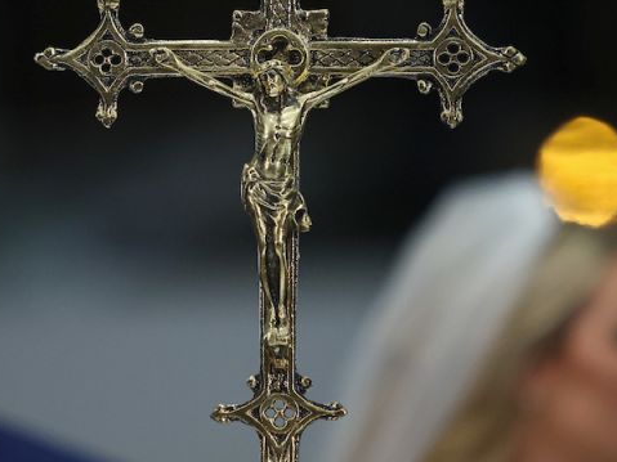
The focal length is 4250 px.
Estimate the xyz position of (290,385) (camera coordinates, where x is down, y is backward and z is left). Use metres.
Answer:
(0.16, -4.49, 0.02)

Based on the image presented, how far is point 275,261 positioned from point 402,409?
10.2 ft

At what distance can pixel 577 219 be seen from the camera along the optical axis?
25.2ft

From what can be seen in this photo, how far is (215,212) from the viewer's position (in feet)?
29.2

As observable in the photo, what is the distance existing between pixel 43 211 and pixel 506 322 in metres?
1.36

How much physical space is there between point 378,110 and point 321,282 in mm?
471

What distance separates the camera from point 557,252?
7607mm

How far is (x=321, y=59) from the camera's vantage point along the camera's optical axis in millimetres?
4762

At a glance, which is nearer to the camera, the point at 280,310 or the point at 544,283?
the point at 280,310

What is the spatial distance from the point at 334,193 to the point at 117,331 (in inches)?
22.2

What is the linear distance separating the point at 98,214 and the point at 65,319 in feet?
0.91

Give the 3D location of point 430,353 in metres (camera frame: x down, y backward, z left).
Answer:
(0.22, -7.71, -0.22)

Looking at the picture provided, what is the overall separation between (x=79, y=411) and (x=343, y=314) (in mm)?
564

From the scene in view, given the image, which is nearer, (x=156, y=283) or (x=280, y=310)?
(x=280, y=310)

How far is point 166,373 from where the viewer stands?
8497mm

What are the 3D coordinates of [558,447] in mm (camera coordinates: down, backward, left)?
(393, -7718, -453)

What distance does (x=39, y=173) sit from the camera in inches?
341

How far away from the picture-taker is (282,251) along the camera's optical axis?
179 inches

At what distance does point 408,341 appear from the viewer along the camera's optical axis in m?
7.83

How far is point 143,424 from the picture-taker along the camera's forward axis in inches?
332
